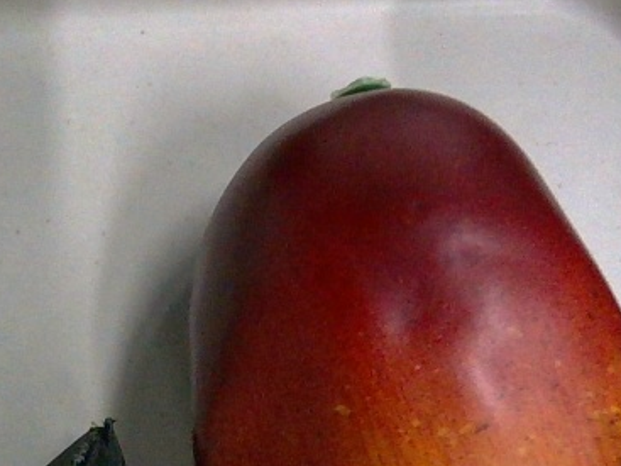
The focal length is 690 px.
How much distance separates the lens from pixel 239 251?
8.8cm

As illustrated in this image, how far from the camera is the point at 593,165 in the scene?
0.456ft

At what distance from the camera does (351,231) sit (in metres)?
0.078

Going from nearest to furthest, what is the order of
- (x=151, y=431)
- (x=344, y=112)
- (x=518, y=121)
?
(x=344, y=112) < (x=151, y=431) < (x=518, y=121)

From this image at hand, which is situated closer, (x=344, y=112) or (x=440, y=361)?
(x=440, y=361)

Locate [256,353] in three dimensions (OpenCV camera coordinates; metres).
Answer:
(-0.006, 0.014, 0.081)

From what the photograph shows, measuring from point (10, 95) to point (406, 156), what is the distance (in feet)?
0.305

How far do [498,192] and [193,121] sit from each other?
77mm

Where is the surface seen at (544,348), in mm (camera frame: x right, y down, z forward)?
(26, 13, 75)

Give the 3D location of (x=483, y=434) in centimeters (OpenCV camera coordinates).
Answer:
(1.8, 2.1, 7.0)

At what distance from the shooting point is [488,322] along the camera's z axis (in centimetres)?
7.5

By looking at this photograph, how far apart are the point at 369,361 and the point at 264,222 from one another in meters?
0.024

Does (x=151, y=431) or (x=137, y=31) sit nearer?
(x=151, y=431)

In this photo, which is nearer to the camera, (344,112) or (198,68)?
(344,112)

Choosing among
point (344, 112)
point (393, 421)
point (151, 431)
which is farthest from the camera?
point (151, 431)

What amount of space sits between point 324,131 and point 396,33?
0.067 metres

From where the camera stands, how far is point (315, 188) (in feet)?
0.277

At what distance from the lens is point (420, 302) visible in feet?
0.234

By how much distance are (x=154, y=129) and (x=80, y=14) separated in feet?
0.095

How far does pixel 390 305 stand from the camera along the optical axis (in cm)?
7.3

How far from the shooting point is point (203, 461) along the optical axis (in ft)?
0.283

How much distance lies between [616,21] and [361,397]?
0.376 feet

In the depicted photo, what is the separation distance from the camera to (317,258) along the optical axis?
0.260 feet
